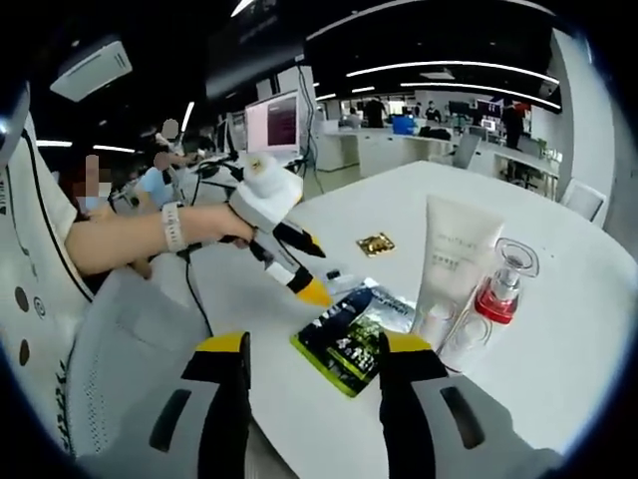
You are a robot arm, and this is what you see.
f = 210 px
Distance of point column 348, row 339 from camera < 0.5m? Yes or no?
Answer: yes
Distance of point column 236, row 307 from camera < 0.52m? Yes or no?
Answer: yes
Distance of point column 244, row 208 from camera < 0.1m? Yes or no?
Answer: no
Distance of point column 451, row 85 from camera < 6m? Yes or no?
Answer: yes
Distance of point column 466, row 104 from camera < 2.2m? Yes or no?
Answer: no
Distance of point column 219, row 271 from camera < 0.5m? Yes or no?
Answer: yes
